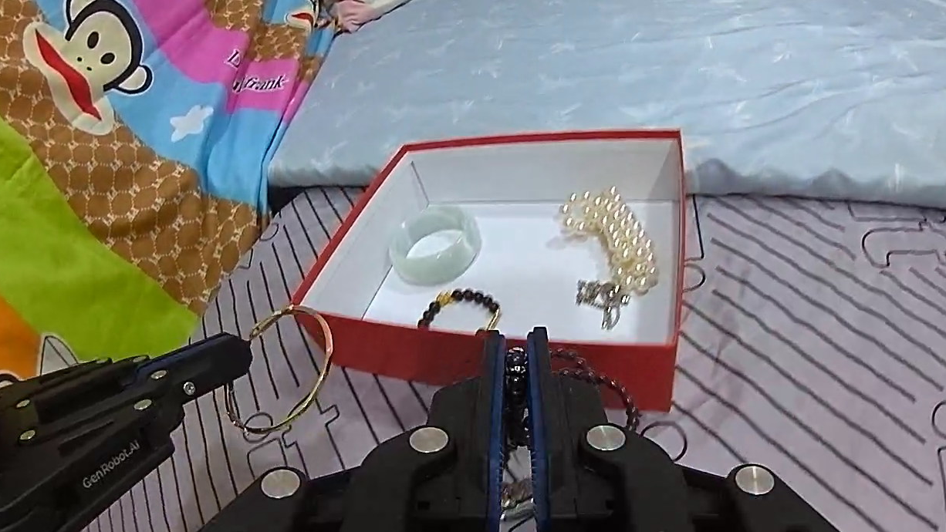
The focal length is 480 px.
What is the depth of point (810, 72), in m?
0.402
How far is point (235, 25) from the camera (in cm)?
61.4
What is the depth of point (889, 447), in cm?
17.5
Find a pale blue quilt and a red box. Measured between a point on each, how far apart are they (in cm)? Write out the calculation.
Pale blue quilt: at (808, 66), depth ≈ 41.4 cm
Red box: at (512, 181), depth ≈ 38.9 cm
Gap across the image ≈ 33.5 cm
Depth gap = 41.4 - 38.9 = 2.5 cm
Straight-line distance = √(gap across the image² + depth gap²) = √(33.5² + 2.5²) = 33.6 cm
